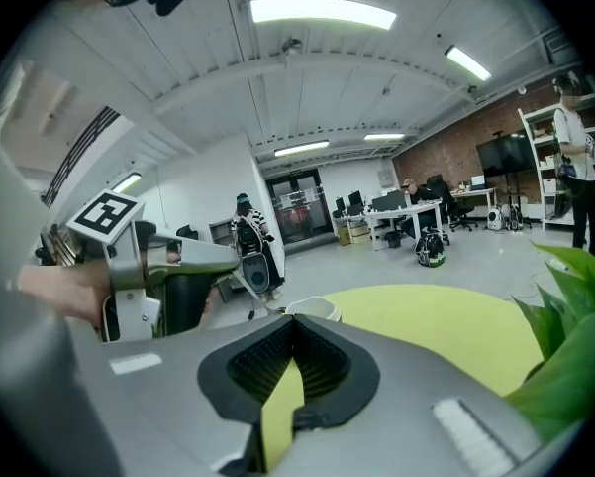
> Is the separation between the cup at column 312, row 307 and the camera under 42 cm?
yes
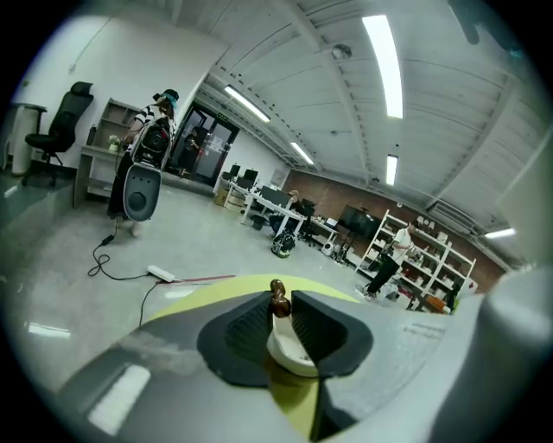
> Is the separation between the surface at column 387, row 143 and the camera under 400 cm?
yes
